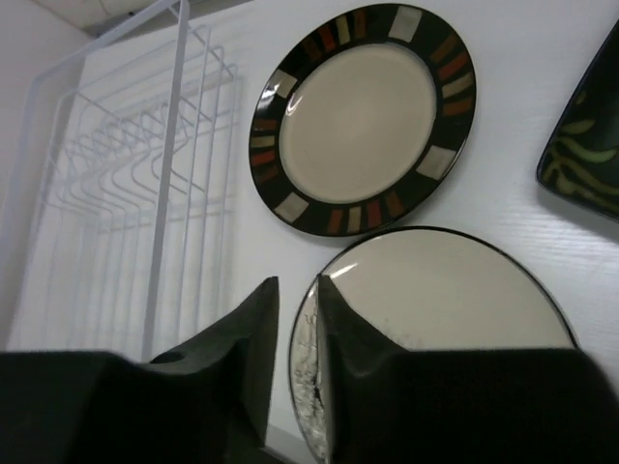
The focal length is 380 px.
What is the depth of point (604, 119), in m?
0.244
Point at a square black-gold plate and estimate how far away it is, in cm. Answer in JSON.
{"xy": [578, 163], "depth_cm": 24.5}
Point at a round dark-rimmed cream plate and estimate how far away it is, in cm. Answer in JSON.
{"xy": [362, 123], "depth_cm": 35.7}
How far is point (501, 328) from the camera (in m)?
0.265
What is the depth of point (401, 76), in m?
0.344
